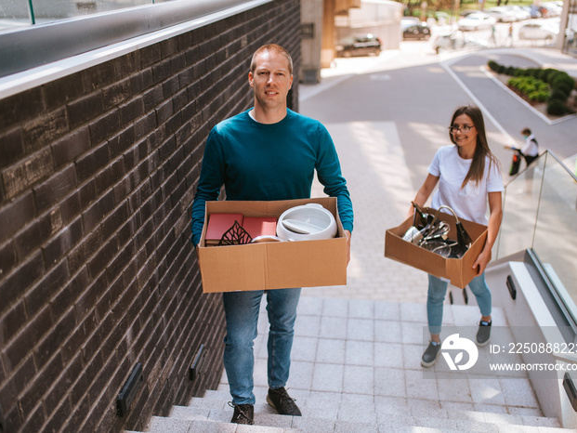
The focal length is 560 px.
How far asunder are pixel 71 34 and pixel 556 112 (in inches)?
807

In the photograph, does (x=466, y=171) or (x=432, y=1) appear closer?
(x=466, y=171)

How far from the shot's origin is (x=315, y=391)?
4.40m

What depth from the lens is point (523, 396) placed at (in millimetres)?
4373

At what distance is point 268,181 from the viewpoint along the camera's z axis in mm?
2936

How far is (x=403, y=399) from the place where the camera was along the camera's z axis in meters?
4.32

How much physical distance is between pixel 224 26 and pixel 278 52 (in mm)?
2064

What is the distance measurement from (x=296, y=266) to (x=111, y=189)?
2.92 ft

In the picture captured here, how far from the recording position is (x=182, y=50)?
136 inches

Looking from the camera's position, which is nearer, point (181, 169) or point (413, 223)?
point (181, 169)

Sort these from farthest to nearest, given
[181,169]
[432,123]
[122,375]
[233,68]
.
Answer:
[432,123], [233,68], [181,169], [122,375]

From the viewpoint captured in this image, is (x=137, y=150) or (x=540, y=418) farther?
(x=540, y=418)

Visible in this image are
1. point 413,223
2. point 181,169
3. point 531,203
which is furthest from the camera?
point 531,203

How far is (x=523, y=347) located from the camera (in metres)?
4.76

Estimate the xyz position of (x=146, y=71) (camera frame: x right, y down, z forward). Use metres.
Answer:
(-0.71, -0.73, 2.82)

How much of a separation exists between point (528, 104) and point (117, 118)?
21619 mm

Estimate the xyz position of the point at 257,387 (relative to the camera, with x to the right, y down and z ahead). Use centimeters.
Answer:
(-24, 134, 441)

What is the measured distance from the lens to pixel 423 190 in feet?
13.8

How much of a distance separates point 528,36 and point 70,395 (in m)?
42.2

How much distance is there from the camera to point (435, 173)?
4197 mm

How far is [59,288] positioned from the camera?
2019mm

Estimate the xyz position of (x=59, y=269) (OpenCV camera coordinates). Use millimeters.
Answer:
(-820, 192, 2010)

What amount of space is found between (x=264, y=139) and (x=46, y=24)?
4.02 feet
